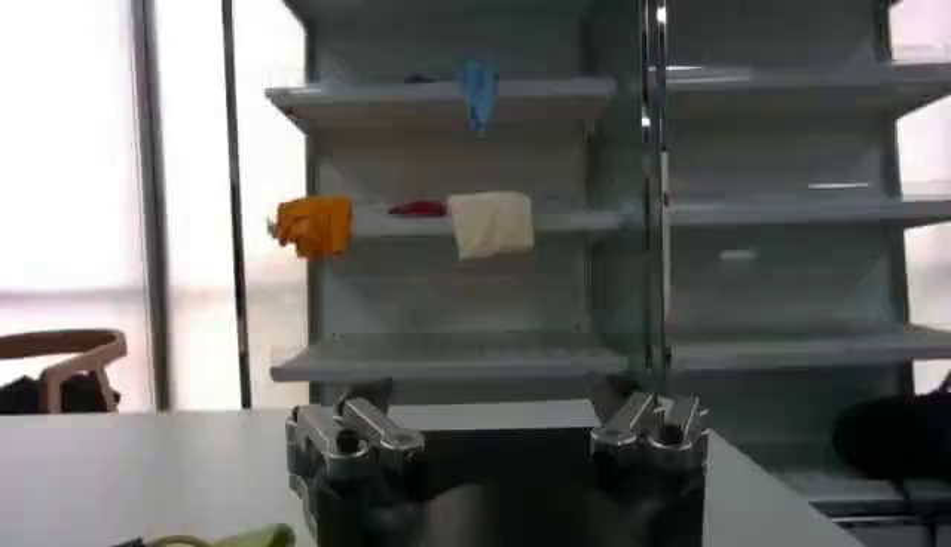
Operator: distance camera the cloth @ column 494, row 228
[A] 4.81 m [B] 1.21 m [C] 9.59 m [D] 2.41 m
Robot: [B] 1.21 m
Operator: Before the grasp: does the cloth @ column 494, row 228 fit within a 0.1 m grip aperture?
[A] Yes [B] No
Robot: [B] No
